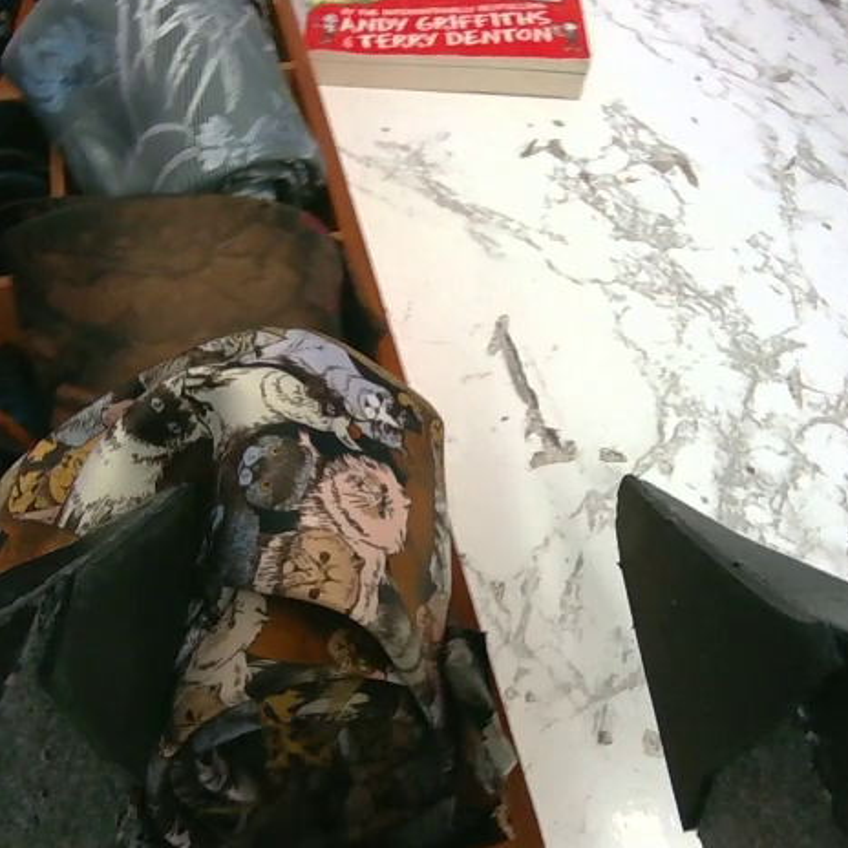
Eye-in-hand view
Prompt: What about the dark brown roll at (170, 273), within 100mm of the jaw tips?
Options: No | Yes
Response: Yes

Prompt: How far ahead, along the approach direction, is the grey-blue roll at (161, 81) from the gripper fingers?
Options: 21mm | 9mm | 45mm | 98mm
Response: 98mm

Prompt: Is the target, the grey-blue roll at (161, 81), left or right of where the fingers are?
Options: right | left
Response: left

